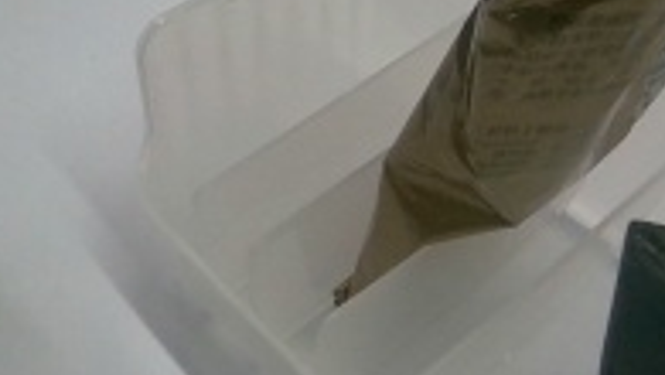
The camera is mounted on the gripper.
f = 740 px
Camera-to-pouch at (578, 59) range?
5 inches
I'd like the distance from the camera to the point at (417, 151).
7 inches
Based on this photo, what's the distance between the point at (100, 90) and the pouch at (578, 59)?
9 inches
Camera-to-point at (127, 257) range?
11 inches
Roughly how far is the point at (257, 369) from the point at (267, 213) in the actual scene?
2 inches
Let me check the distance from the point at (127, 257) to the point at (274, 366).
3 inches
